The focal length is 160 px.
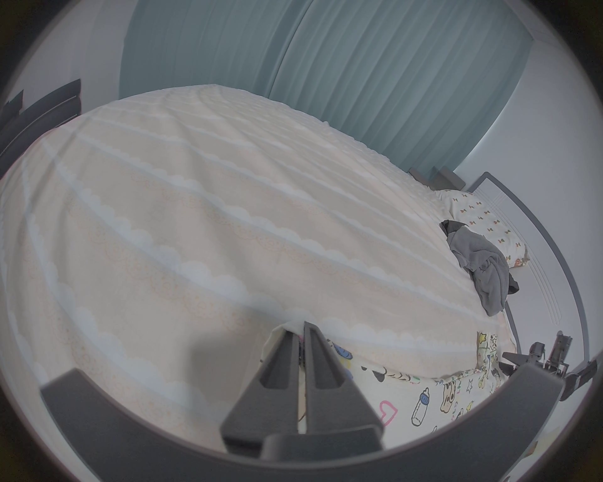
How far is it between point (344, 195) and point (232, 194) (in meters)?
0.184

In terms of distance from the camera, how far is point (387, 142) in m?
1.073

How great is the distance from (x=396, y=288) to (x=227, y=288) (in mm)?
186

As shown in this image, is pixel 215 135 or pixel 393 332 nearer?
pixel 393 332

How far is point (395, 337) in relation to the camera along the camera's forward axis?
13.4 centimetres

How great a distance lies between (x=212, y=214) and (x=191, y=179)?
61mm

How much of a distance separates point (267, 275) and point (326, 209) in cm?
13.3

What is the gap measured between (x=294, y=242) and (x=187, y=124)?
1.068ft

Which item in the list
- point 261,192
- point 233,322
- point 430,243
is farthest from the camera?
point 430,243

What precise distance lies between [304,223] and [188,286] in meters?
0.131

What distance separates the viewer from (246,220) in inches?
6.09

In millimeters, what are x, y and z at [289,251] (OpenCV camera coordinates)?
(-11, 10, 152)

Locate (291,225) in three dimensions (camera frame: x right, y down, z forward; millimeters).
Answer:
(-9, -16, 175)

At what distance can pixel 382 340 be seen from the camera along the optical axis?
128 millimetres

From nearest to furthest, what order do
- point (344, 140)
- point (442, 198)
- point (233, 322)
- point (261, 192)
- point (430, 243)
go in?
point (233, 322) < point (261, 192) < point (430, 243) < point (344, 140) < point (442, 198)

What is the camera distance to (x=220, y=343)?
0.086 metres

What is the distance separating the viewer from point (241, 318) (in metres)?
0.101

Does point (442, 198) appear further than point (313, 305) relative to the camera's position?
Yes

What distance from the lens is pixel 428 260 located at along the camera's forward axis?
0.265 m

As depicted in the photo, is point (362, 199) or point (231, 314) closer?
point (231, 314)

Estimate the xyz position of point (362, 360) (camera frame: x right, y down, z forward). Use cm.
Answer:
(4.9, 9.4, 10.6)

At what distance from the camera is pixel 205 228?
13.0 centimetres

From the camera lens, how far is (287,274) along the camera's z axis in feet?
0.448
